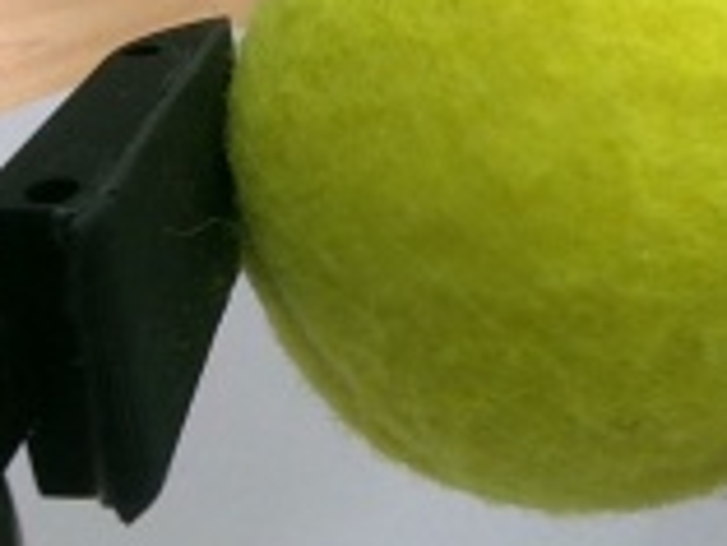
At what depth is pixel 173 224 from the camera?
8.8cm

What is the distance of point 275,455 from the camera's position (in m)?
0.292

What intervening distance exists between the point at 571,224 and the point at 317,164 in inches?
0.79

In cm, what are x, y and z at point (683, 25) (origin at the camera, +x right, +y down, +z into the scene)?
(2.0, -1.5, 5.9)

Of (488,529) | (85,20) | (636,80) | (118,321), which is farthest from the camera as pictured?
(85,20)

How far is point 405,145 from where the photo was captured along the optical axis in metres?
0.066

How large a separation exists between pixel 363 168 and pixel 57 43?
1.291ft

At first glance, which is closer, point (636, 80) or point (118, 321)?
point (636, 80)

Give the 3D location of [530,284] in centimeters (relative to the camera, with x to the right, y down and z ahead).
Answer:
(1.1, 0.1, 6.4)

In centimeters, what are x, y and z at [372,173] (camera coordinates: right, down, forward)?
(0.1, -0.7, 6.8)

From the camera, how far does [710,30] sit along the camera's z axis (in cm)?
5.9

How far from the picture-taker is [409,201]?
66 millimetres

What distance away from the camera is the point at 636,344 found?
0.064 m

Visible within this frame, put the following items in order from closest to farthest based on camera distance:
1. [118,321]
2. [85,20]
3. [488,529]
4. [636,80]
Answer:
[636,80] → [118,321] → [488,529] → [85,20]

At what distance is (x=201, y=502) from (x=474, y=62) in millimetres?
236

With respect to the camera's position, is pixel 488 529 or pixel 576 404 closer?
pixel 576 404

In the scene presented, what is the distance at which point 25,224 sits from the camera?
0.076 meters

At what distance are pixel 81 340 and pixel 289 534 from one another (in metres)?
0.209

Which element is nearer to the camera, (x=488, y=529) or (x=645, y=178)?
(x=645, y=178)

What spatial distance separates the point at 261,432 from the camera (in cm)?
29.6

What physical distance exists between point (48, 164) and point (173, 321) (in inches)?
0.66

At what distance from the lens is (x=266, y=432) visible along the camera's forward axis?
0.297 metres

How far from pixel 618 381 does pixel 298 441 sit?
0.772ft
